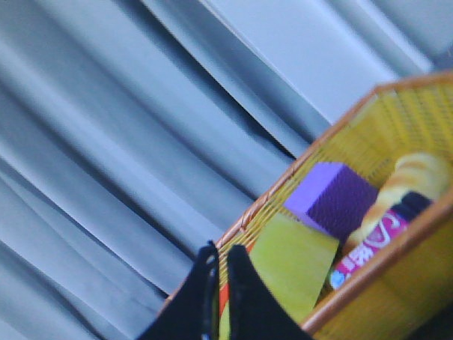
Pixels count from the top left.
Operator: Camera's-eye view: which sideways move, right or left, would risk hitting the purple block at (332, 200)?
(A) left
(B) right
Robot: (B)
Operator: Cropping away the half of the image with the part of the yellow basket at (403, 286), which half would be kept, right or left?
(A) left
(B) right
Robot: (A)
